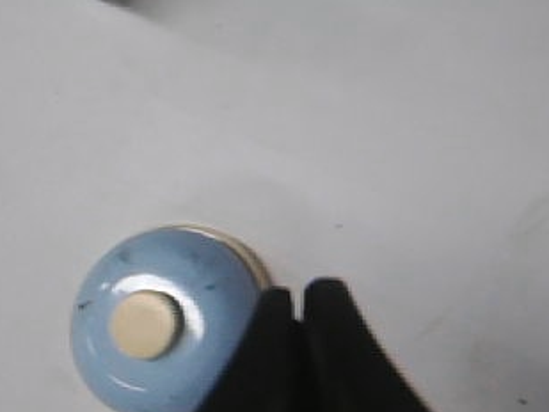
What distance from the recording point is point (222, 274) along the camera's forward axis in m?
0.265

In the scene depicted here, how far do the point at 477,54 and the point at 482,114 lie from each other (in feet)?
0.069

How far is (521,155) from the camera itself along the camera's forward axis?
11.28 inches

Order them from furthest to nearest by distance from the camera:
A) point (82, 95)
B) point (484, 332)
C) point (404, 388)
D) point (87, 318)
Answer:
1. point (82, 95)
2. point (484, 332)
3. point (87, 318)
4. point (404, 388)

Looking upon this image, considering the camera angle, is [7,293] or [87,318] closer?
[87,318]

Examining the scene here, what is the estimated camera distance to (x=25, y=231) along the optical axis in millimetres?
304

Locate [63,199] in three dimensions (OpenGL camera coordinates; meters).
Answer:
(-0.072, 0.002, -0.304)

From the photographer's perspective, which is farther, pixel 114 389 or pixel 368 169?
pixel 368 169

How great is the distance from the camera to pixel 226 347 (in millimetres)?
263

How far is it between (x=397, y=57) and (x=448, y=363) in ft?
0.333

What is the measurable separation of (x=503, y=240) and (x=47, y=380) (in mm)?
156

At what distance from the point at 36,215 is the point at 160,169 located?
4.5cm

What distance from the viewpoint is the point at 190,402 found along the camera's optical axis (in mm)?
265

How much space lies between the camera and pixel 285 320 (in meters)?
0.102

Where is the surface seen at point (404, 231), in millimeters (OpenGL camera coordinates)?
(43, -8, -289)

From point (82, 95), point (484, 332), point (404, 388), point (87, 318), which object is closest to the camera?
point (404, 388)

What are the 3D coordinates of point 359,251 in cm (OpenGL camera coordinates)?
(2.8, -1.5, -29.0)

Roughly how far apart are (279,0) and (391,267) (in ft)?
0.326

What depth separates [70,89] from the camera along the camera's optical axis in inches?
12.10

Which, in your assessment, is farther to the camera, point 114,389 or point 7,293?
point 7,293

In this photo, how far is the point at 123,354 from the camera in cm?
25.9

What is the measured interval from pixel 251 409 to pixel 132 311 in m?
0.174

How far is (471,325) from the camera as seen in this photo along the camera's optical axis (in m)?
0.284
